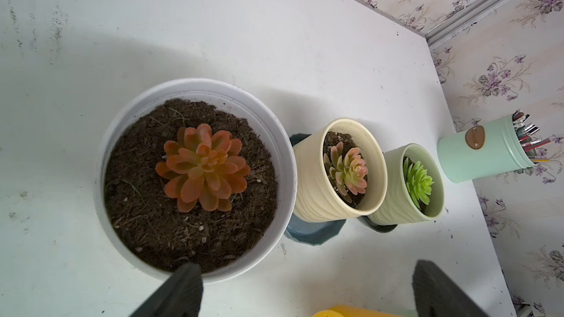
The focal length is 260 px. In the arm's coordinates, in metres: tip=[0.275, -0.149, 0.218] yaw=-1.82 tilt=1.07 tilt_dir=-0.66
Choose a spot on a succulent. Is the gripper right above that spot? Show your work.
Succulent: pixel (205, 170)
Going straight down, the gripper lands at: (221, 271)
Gap right in the image ≈ -0.018 m
Gap up in the image ≈ 0.057 m
Image right, in the arm's axes = (cos(yaw), sin(yaw)) = (cos(-1.82), sin(-1.82)) = (-0.247, -0.969)
Image up, in the arm's axes = (-sin(yaw), cos(yaw)) = (0.969, -0.247)
Move = gap right × image right + gap up × image up = -0.018 × (-0.247, -0.969) + 0.057 × (0.969, -0.247) = (0.060, 0.003) m
Goal = tip + move = (0.275, -0.149) + (0.060, 0.003) = (0.335, -0.146) m
Distance to move = √(0.060² + 0.003²) = 0.060 m
Lined up (within 0.02 m)? 0.060 ≥ 0.02, so no
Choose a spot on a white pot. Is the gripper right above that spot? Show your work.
White pot: pixel (320, 206)
Going straight down, the gripper lands at: (221, 271)
Gap right in the image ≈ 0.117 m
Gap up in the image ≈ 0.057 m
Image right, in the arm's axes = (cos(yaw), sin(yaw)) = (cos(-1.82), sin(-1.82)) = (-0.247, -0.969)
Image up, in the arm's axes = (-sin(yaw), cos(yaw)) = (0.969, -0.247)
Move = gap right × image right + gap up × image up = 0.117 × (-0.247, -0.969) + 0.057 × (0.969, -0.247) = (0.026, -0.127) m
Goal = tip + move = (0.275, -0.149) + (0.026, -0.127) = (0.301, -0.276) m
Distance to move = √(0.026² + (-0.127)²) = 0.130 m
Lined up (within 0.02 m)? 0.130 ≥ 0.02, so no
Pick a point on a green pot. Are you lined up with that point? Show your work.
Green pot: pixel (396, 211)
Going straight down, the gripper lands at: (221, 271)
Gap right in the image ≈ 0.250 m
Gap up in the image ≈ 0.065 m
Image right, in the arm's axes = (cos(yaw), sin(yaw)) = (cos(-1.82), sin(-1.82)) = (-0.247, -0.969)
Image up, in the arm's axes = (-sin(yaw), cos(yaw)) = (0.969, -0.247)
Move = gap right × image right + gap up × image up = 0.250 × (-0.247, -0.969) + 0.065 × (0.969, -0.247) = (0.001, -0.258) m
Goal = tip + move = (0.275, -0.149) + (0.001, -0.258) = (0.276, -0.407) m
Distance to move = √(0.001² + (-0.258)²) = 0.258 m
Lined up (within 0.02 m)? 0.258 ≥ 0.02, so no
